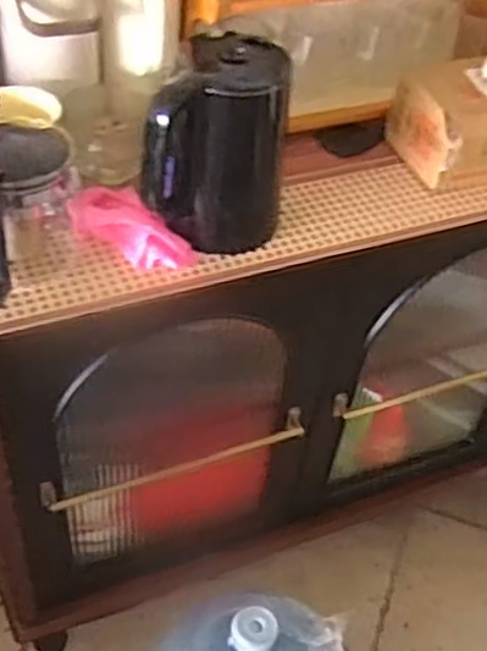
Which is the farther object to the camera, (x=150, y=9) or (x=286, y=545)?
(x=286, y=545)

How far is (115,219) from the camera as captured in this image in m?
0.83

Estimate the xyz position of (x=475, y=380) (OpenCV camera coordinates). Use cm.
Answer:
(39.3, 9.7, 139.3)

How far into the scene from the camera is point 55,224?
83.7 cm

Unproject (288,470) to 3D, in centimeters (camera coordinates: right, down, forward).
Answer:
(7.0, 22.6, 124.0)

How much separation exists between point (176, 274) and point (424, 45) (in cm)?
48.5

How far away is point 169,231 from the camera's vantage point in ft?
2.74

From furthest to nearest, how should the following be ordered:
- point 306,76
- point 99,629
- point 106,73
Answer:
point 99,629 > point 306,76 > point 106,73

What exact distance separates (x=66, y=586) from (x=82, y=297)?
579mm

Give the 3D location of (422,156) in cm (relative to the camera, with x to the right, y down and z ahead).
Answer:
(20.1, -18.4, 95.8)

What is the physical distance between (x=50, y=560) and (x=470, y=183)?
2.513 ft

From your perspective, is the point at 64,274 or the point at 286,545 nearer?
the point at 64,274

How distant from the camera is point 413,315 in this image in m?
1.65

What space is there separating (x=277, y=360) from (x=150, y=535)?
385 millimetres

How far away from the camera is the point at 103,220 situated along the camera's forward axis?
82.9 cm

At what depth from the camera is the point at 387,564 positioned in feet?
4.82

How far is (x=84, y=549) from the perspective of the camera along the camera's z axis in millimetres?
1162

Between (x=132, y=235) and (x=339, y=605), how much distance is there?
2.985 feet

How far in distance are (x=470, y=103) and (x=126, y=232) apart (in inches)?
16.13

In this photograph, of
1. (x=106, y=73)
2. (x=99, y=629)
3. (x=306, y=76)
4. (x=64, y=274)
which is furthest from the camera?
(x=99, y=629)

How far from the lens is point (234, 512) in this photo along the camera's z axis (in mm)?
1256

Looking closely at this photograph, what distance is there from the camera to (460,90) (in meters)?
0.95

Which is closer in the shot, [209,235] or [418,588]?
[209,235]
